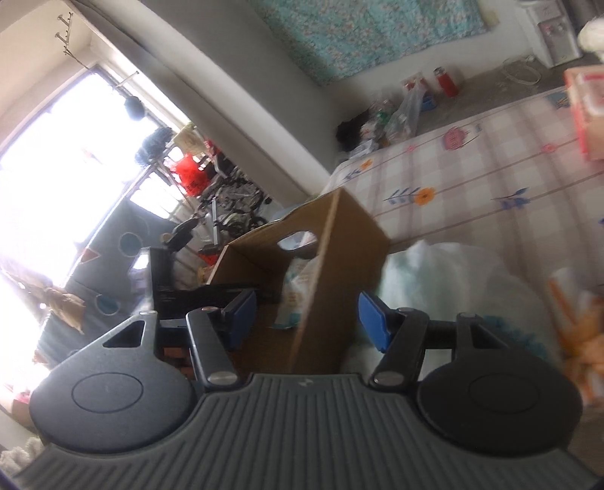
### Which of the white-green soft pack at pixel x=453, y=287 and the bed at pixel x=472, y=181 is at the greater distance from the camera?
the bed

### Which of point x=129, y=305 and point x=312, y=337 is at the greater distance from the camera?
point x=129, y=305

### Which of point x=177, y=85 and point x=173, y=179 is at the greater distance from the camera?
point x=173, y=179

